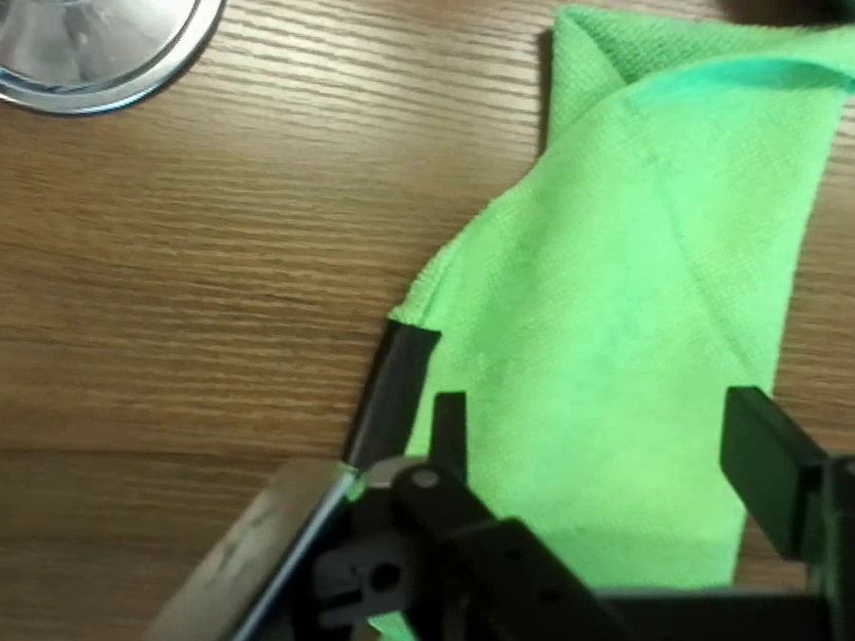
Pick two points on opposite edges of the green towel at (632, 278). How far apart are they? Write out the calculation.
Real size ~ 11.2 cm
Endpoints: (465, 229), (782, 322)
Apparent size = sqrt((782 - 465)**2 + (322 - 229)**2) = 330 px
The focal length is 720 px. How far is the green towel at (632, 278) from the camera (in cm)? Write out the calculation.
Distance from the camera = focal length * real size / apparent size = 720 * 11.2 / 330 = 24.4 cm
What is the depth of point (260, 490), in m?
0.248
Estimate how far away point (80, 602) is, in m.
0.250
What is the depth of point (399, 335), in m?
0.239
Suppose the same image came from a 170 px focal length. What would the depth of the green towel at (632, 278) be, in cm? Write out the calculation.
Distance from the camera = focal length * real size / apparent size = 170 * 11.2 / 330 = 5.8 cm
